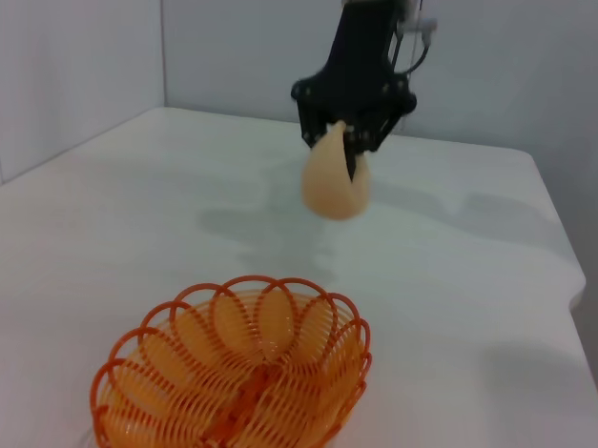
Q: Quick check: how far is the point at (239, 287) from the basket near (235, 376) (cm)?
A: 11.4 cm
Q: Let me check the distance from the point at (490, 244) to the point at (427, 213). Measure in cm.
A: 8.3 cm
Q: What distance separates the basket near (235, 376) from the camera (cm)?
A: 35.9 cm
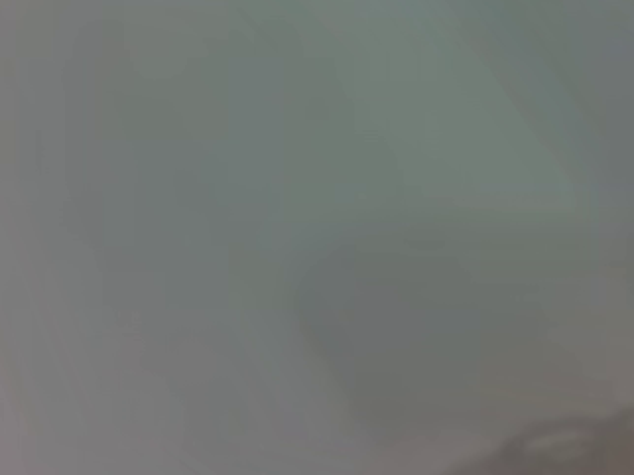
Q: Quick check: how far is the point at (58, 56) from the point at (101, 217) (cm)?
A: 5.1 cm
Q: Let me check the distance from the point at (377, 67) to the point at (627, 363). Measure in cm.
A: 10.8 cm
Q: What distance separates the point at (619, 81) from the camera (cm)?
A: 37.7 cm
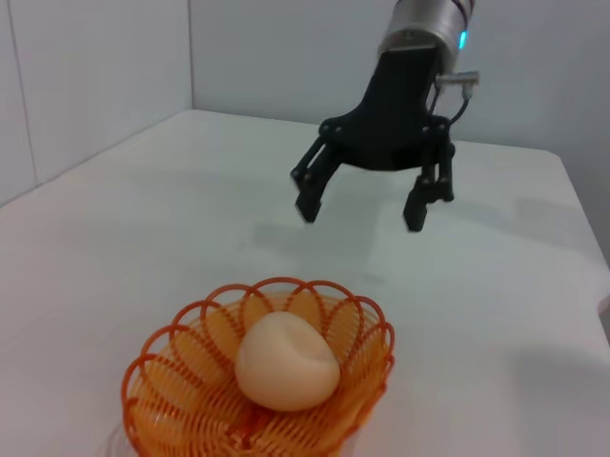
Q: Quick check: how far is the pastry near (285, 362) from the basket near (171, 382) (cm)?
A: 6.6 cm
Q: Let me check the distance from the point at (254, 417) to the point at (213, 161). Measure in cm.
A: 46.2 cm
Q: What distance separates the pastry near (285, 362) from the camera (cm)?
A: 33.3 cm
